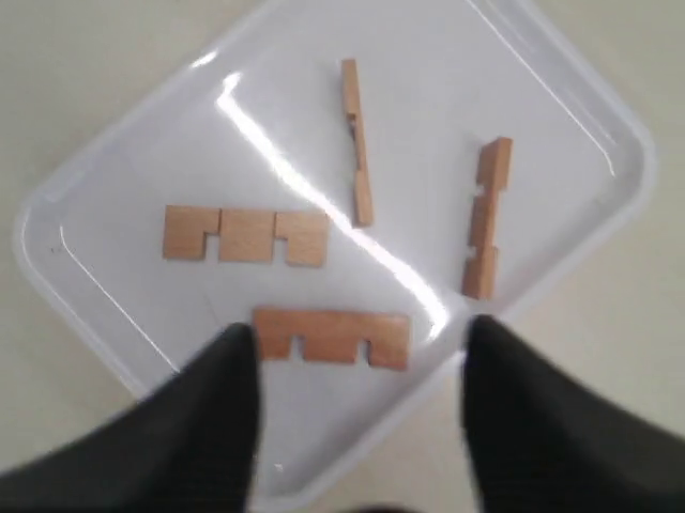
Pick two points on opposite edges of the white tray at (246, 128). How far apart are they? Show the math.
Real span ≈ 18.3 cm
Edge pixels: (203, 54), (460, 341)
Span in the image = √((460 − 203)² + (341 − 54)²) = 385 px
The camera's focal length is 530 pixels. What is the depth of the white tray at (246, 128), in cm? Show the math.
Distance = focal length × real span / span in the image = 530 × 18.3 / 385 = 25.2 cm
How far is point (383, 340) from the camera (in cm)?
25.0
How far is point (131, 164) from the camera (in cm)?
24.7
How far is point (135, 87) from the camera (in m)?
0.250
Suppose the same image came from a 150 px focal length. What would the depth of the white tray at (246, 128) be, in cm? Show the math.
Distance = focal length × real span / span in the image = 150 × 18.3 / 385 = 7.1 cm
